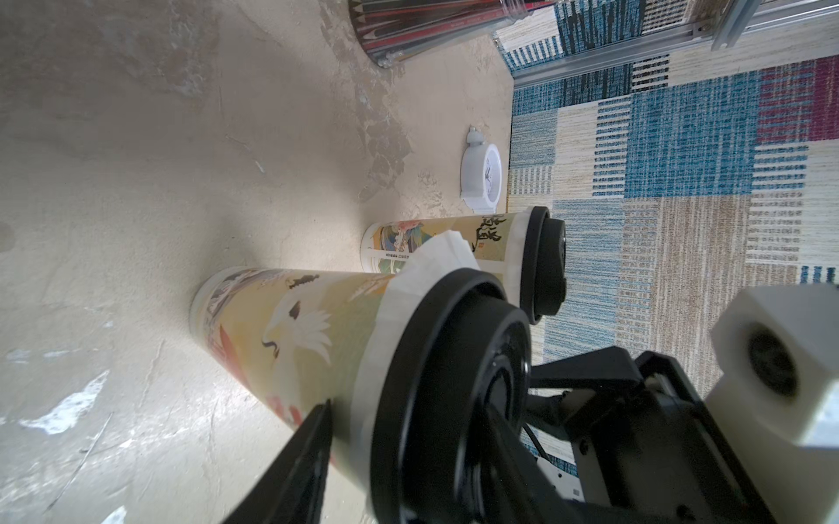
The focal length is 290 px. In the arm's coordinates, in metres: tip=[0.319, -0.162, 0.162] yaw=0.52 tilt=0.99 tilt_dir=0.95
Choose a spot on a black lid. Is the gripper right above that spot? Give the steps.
Black lid: pixel (453, 384)
Going straight down, the gripper lands at: (200, 321)
Error right in the image ≈ -0.005 m (measured parallel to the ground, though from here the point appears right of the landing spot)
Error up in the image ≈ 0.019 m (measured parallel to the ground, though from here the point appears below the landing spot)
Image right, in the arm's axes = (cos(yaw), sin(yaw)) = (cos(0.52), sin(0.52)) = (0.868, 0.497)
Image up, in the arm's axes = (-sin(yaw), cos(yaw)) = (-0.497, 0.868)
Move = error right * image right + error up * image up = -0.005 * (0.868, 0.497) + 0.019 * (-0.497, 0.868) = (-0.014, 0.014) m
Goal = tip + move = (0.319, -0.162) + (-0.014, 0.014) = (0.305, -0.148) m
Length of the move = sqrt((-0.014)^2 + 0.014^2) = 0.01980 m
Lined up (within 0.02 m)? 0.01980 < 0.02, so yes
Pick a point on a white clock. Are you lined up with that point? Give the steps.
White clock: pixel (480, 174)
Going straight down, the gripper lands at: (200, 321)
Error right in the image ≈ 0.394 m
Error up in the image ≈ 0.129 m
Image right, in the arm's axes = (cos(yaw), sin(yaw)) = (cos(0.52), sin(0.52)) = (0.868, 0.497)
Image up, in the arm's axes = (-sin(yaw), cos(yaw)) = (-0.497, 0.868)
Move = error right * image right + error up * image up = 0.394 * (0.868, 0.497) + 0.129 * (-0.497, 0.868) = (0.278, 0.308) m
Goal = tip + move = (0.319, -0.162) + (0.278, 0.308) = (0.597, 0.146) m
Length of the move = sqrt(0.278^2 + 0.308^2) = 0.415 m
Lined up (within 0.02 m)? 0.415 >= 0.02, so no
